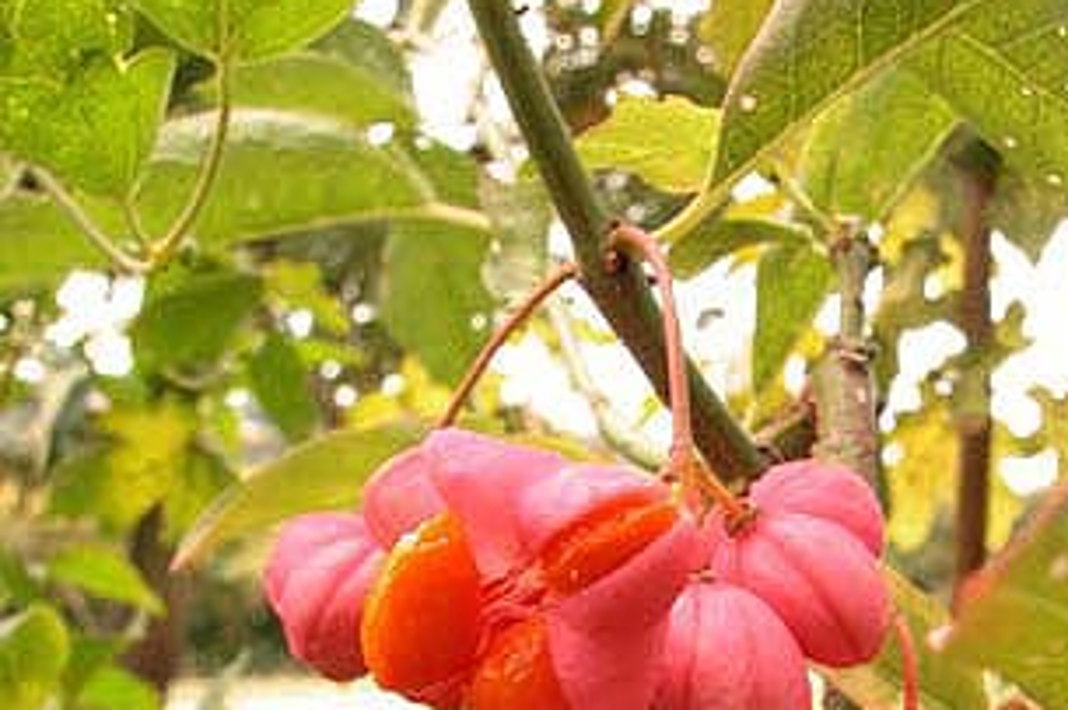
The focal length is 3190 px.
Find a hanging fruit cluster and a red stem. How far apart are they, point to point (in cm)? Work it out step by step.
Hanging fruit cluster: at (639, 662), depth ≈ 18.9 cm
Red stem: at (674, 341), depth ≈ 20.1 cm
Difference in the image plane ≈ 2.0 cm
Depth difference = 20.1 − 18.9 = 1.2 cm
Total distance = √(difference in the image plane² + depth difference²) = √(2.0² + 1.2²) = 2.3 cm
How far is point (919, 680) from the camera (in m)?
0.221
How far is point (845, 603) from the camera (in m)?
0.198
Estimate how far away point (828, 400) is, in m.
0.235
